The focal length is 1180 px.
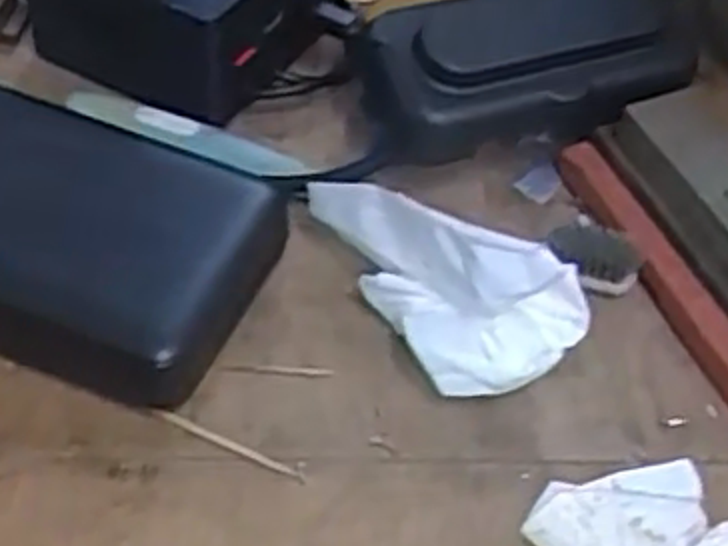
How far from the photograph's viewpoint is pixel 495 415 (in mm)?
321

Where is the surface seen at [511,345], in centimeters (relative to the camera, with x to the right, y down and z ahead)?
(3.9, 1.9, 31.4)

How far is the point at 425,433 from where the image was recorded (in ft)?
1.04

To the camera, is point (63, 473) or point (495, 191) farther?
point (495, 191)

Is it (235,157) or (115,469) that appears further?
(235,157)

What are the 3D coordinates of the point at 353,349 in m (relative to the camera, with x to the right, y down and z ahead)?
(-0.003, 0.021, 0.334)

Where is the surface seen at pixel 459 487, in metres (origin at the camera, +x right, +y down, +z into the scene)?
(0.025, 0.055, 0.307)

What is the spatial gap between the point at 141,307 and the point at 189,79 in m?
0.10

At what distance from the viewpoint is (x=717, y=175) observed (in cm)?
33.6

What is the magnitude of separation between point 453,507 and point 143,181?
126 millimetres

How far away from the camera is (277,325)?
0.34m

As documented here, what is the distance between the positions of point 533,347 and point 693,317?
0.172 ft

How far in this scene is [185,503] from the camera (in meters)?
0.30

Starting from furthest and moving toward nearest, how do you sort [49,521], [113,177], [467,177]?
1. [467,177]
2. [113,177]
3. [49,521]

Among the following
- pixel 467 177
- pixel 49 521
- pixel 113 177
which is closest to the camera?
pixel 49 521

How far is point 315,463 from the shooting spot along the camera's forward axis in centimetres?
31.0

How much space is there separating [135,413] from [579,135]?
0.526 ft

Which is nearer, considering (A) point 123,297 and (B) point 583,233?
(A) point 123,297

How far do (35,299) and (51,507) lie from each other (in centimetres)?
5.2

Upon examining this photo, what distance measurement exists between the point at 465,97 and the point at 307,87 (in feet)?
0.22

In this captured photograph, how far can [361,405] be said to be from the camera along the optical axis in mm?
321

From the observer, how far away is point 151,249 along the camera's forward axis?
12.57 inches

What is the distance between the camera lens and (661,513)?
0.29 meters
